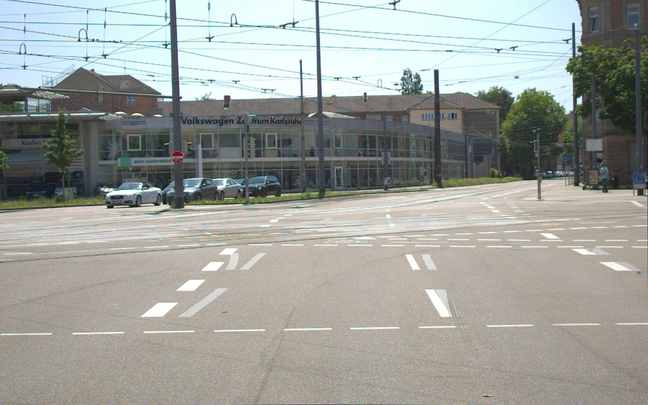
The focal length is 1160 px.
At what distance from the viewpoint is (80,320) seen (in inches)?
498

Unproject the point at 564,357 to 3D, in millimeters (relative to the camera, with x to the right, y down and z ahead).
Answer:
(2091, 1364, 9959)

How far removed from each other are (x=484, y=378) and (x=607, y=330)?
11.0 feet

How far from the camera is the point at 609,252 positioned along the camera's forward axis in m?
22.0

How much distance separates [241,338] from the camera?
11240 mm

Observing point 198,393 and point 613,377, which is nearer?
point 198,393

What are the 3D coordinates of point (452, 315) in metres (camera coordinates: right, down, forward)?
(1.47, 1.31, 12.99)

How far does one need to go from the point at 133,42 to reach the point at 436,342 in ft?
77.9

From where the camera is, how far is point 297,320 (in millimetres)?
12547

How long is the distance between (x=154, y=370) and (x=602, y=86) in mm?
68916

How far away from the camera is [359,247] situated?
23.4 meters

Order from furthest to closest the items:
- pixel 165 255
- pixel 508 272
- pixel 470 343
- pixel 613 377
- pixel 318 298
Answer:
pixel 165 255 → pixel 508 272 → pixel 318 298 → pixel 470 343 → pixel 613 377

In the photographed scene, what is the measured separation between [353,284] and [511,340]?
5727mm

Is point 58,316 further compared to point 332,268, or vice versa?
point 332,268

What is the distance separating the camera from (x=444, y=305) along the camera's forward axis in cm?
1413

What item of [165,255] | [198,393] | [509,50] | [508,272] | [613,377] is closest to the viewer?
[198,393]

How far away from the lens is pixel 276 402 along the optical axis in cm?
789

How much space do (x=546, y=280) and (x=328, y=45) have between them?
61.0m

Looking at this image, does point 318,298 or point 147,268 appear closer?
point 318,298

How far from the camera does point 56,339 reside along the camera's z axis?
36.6 feet

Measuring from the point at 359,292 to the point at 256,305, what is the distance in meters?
2.02

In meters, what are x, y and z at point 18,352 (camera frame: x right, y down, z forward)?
(-2.73, 1.37, 10.38)

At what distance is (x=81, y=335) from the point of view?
1141cm
